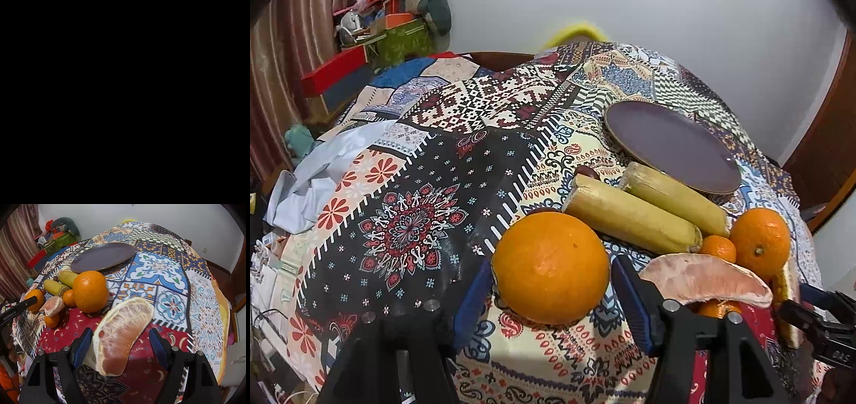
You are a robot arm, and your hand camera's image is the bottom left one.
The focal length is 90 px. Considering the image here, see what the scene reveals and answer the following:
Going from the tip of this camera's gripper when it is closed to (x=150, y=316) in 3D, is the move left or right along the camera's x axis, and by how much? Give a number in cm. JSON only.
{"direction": "right", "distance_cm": 3.9}

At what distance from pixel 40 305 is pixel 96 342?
0.198m

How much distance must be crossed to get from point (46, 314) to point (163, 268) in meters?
0.238

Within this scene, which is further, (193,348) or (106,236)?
(106,236)

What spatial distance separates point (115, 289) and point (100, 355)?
0.376 ft

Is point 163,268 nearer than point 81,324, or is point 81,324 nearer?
point 81,324

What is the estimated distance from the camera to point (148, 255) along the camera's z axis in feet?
0.730

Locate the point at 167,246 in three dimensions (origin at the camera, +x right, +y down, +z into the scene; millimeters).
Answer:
(174, -219, 270)

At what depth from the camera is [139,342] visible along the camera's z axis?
0.364ft

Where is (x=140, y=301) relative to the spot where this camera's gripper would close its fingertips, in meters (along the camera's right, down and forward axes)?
(0.028, -0.043, 0.003)

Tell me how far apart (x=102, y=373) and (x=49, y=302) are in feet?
0.475

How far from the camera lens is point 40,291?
20.0cm

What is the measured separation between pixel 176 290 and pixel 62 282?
9.95 inches

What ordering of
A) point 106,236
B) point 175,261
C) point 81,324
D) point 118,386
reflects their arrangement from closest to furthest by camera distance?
point 118,386 < point 81,324 < point 175,261 < point 106,236

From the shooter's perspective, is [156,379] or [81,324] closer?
[156,379]

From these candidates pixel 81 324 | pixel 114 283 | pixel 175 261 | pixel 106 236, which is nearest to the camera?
pixel 81 324

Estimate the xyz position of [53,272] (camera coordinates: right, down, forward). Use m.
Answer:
(-0.226, -0.113, 0.251)

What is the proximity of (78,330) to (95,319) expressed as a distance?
0.100ft

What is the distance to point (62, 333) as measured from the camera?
0.132 metres

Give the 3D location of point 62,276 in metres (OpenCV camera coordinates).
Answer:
(-0.142, -0.072, 0.196)

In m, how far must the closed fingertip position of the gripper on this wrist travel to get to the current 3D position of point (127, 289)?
0.074

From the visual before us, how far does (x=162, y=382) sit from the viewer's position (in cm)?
7.7

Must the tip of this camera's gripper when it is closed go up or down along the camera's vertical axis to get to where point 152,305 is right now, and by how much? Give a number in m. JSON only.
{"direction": "up", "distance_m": 0.037}

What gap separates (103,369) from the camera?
8.4 cm

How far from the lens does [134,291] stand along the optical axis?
0.158 meters

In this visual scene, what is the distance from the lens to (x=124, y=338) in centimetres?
10.6

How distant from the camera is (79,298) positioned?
123 millimetres
